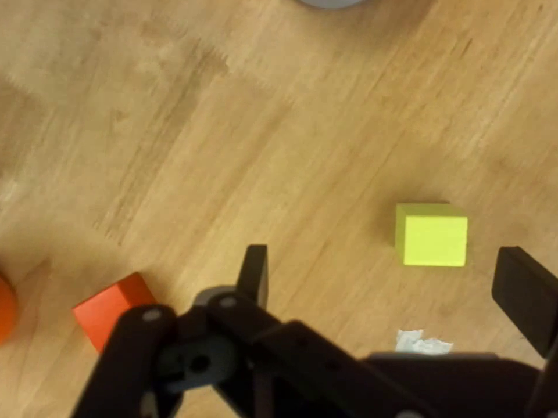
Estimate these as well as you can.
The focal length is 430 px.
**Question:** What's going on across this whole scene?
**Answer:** A black gripper reaches in from the bottom of the view over a light wooden surface. A yellow block sits between its fingers, a red-orange block lies to the left, and a rounded orange object is cut off at the left edge. There is also a whitish patch on the wood near the gripper and part of a grey object at the top.

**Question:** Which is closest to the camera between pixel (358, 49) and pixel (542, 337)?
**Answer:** pixel (542, 337)

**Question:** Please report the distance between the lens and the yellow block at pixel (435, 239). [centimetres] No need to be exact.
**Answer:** about 23cm

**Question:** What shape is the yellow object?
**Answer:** A cube-like block

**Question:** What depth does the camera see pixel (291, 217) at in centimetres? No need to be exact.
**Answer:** about 26cm

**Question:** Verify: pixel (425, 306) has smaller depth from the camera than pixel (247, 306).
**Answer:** no

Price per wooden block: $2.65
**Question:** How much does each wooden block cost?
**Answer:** $2.65

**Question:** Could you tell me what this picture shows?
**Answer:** It shows a black robotic gripper over a wooden surface with a few colourful objects on it, including a yellow block and a red-orange block.

